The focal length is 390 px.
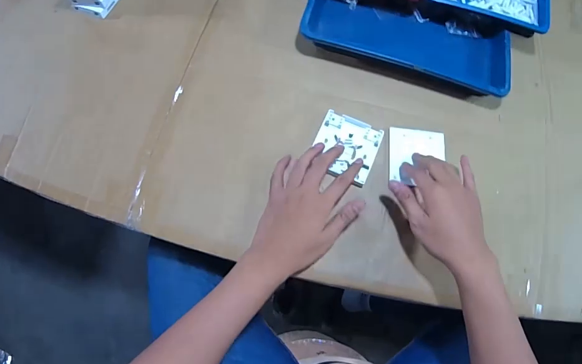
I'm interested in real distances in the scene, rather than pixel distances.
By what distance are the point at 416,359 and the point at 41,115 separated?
0.743m

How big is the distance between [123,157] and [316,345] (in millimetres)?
628

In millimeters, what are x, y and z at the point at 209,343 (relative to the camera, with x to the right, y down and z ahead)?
(-91, 183, 402)

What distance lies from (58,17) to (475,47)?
78.6 centimetres

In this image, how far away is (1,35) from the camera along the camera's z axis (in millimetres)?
577

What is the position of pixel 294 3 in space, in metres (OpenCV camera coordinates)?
(0.006, -0.311, 0.621)

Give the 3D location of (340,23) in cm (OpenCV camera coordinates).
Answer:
(8.2, -26.4, 60.0)

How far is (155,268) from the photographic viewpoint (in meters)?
0.595

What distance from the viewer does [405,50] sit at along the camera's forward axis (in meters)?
0.568

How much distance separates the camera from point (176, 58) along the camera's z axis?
1.942ft

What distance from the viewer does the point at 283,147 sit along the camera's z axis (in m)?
0.541

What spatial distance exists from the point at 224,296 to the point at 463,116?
0.444m

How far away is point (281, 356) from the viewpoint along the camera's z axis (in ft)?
1.760

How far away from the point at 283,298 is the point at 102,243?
0.619m

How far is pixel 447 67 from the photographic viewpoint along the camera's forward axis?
55.1 cm

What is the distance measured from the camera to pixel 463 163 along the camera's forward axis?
492 millimetres

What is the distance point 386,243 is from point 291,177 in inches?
6.21

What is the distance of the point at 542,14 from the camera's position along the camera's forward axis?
20.94 inches
